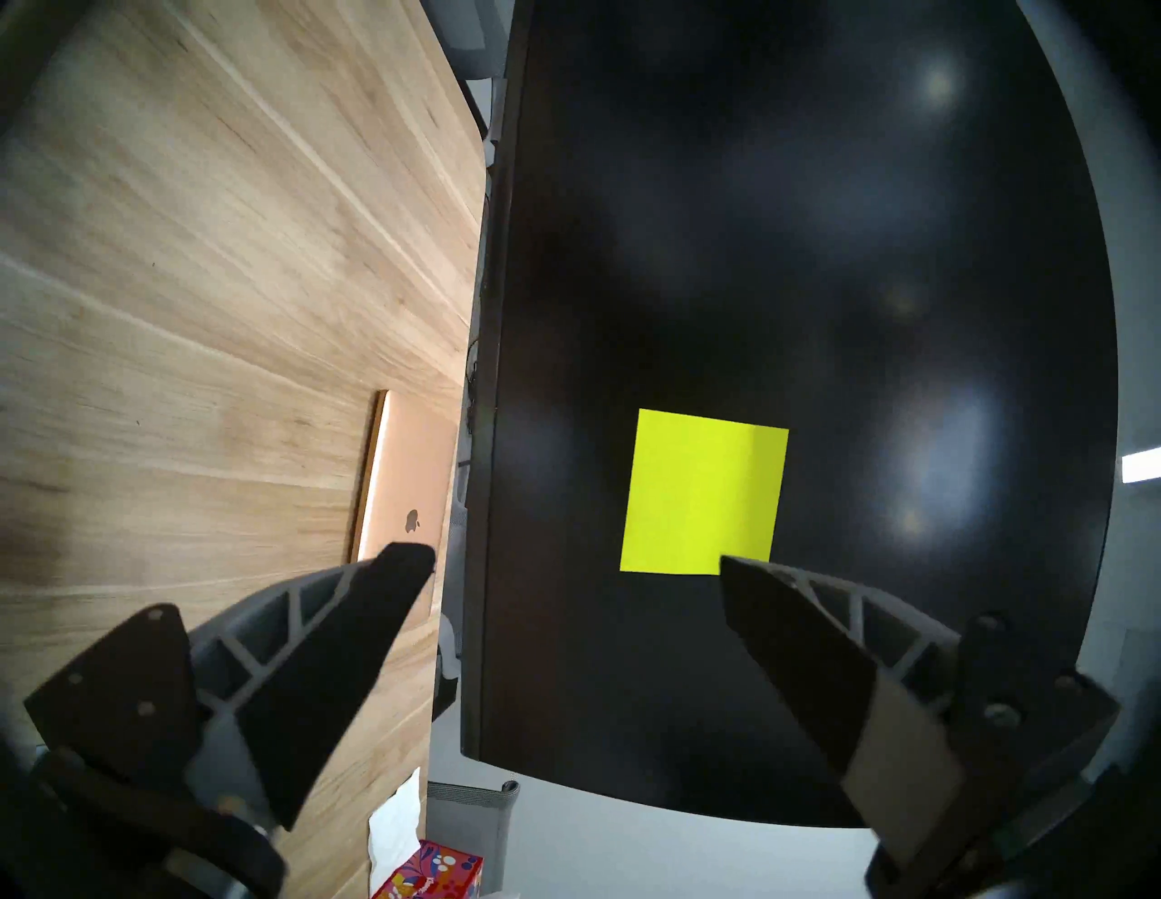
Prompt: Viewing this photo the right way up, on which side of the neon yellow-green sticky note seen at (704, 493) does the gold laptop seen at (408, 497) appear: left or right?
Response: left

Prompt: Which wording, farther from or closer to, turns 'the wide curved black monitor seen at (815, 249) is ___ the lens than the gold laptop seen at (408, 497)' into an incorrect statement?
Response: farther from

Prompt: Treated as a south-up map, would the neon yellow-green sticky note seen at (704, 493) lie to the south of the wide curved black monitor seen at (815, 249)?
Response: no

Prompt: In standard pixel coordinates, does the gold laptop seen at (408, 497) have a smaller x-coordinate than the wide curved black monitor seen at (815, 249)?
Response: yes

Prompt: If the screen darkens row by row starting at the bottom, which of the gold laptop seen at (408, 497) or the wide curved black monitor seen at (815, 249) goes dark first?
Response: the gold laptop

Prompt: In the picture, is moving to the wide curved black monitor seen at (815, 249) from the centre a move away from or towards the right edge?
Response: towards

